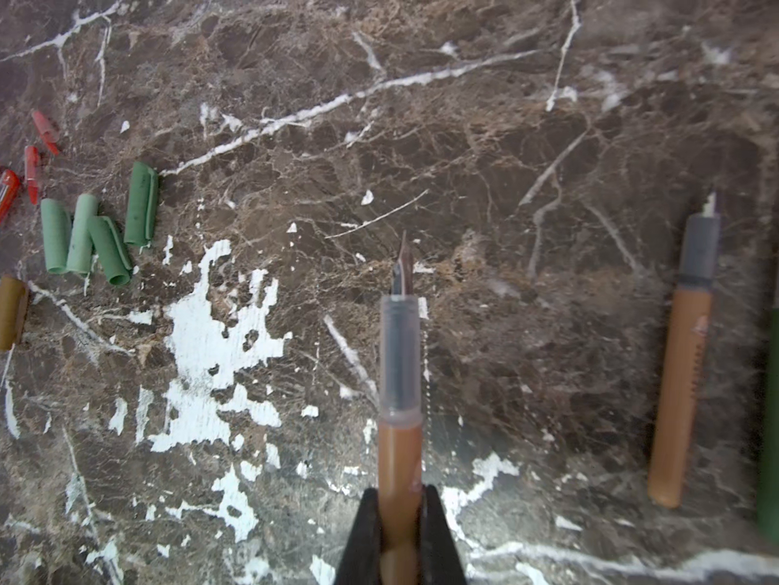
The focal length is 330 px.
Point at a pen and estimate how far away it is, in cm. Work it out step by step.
Pixel: (692, 301)
Edge pixels: (662, 505), (706, 201)
Apparent size = sqrt((706 - 662)^2 + (505 - 201)^2) = 307 px
Real size: about 11.6 cm
Distance = focal length * real size / apparent size = 330 * 11.6 / 307 = 12.5 cm
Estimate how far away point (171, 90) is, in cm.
25.4
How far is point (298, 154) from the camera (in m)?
0.210
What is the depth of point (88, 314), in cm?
25.7
